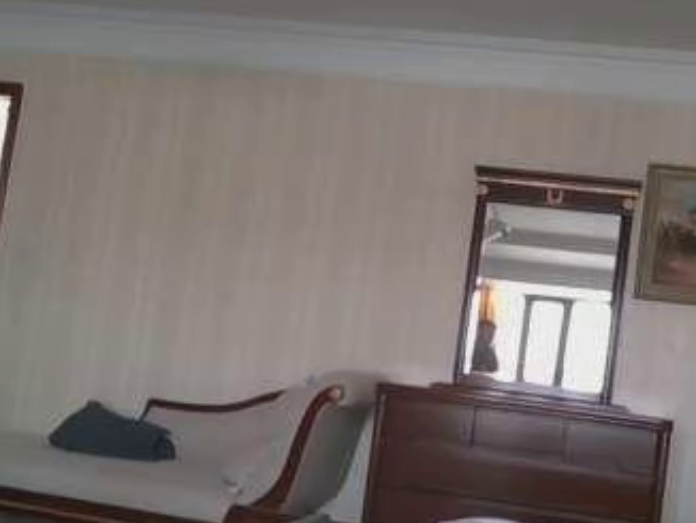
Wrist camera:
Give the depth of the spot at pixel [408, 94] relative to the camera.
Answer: 381.0 centimeters
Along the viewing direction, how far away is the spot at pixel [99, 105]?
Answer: 416.6 centimeters
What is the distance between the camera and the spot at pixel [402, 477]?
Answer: 314.6 centimeters
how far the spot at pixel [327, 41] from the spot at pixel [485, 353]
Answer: 157.3 centimeters
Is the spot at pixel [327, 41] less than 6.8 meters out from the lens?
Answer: yes
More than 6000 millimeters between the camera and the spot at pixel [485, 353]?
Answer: no
